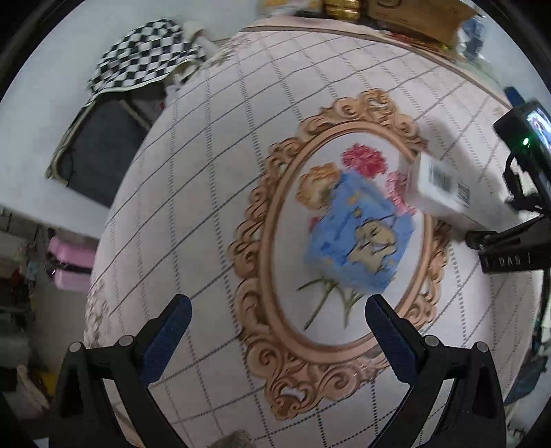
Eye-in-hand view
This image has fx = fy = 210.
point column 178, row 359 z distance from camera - 0.18 m
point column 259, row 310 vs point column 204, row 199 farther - Point column 204, row 199
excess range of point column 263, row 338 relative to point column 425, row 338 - 0.11 m
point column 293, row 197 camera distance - 0.20 m
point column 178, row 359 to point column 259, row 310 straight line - 0.11 m
